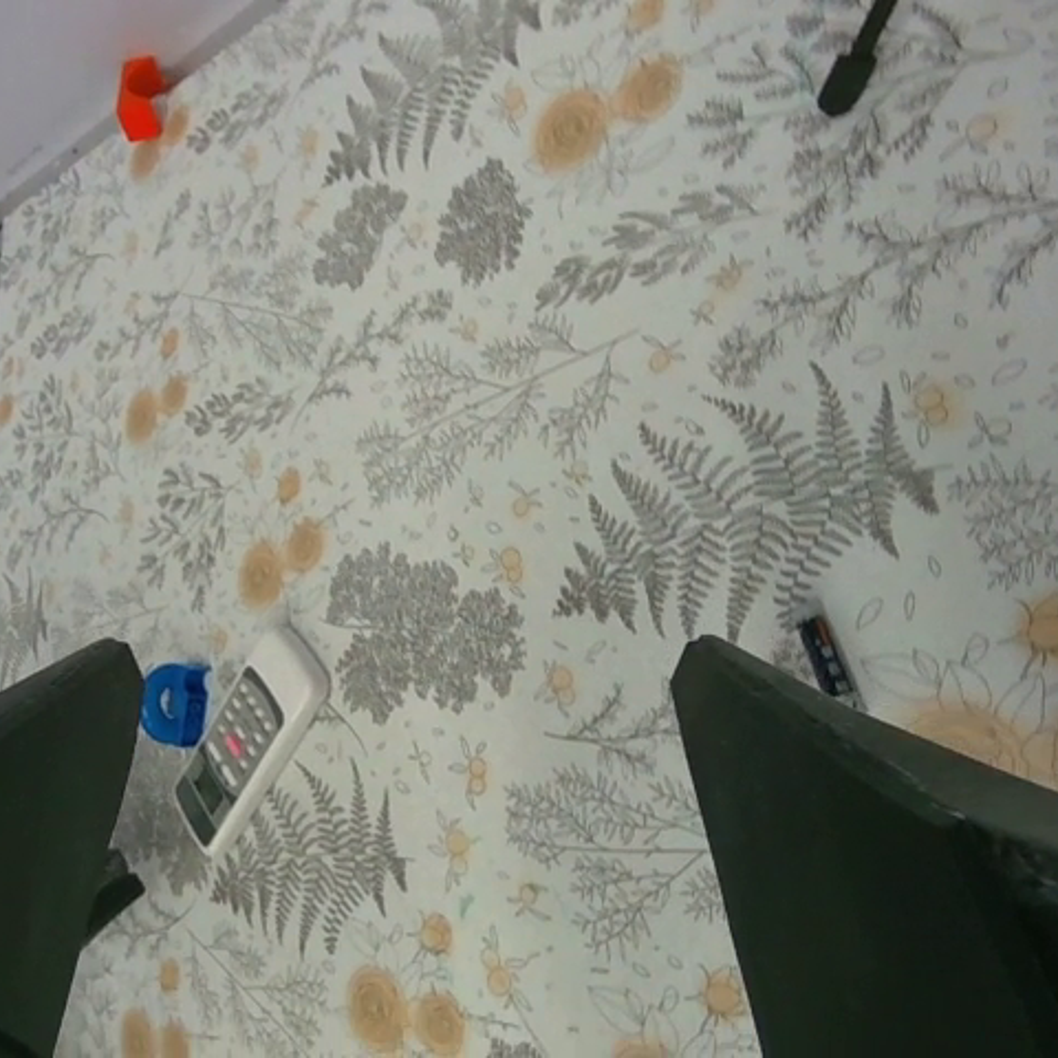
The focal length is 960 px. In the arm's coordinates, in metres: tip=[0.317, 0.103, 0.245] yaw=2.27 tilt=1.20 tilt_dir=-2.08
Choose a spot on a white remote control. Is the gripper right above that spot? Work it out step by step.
White remote control: at (256, 717)
Where the gripper would land: (892, 686)
Gap right in the picture ≈ -0.317 m
Gap up in the picture ≈ -0.008 m
Picture right, in the arm's axes = (cos(yaw), sin(yaw)) = (cos(2.27), sin(2.27)) = (-0.644, 0.765)
Picture up, in the arm's axes = (-sin(yaw), cos(yaw)) = (-0.765, -0.644)
Move = gap right × picture right + gap up × picture up = -0.317 × (-0.644, 0.765) + (-0.008) × (-0.765, -0.644) = (0.210, -0.237) m
Goal = tip + move = (0.317, 0.103) + (0.210, -0.237) = (0.527, -0.134) m
Length of the move = √(0.210² + (-0.237)²) = 0.317 m
Lined up (within 0.02 m)? 0.317 ≥ 0.02, so no
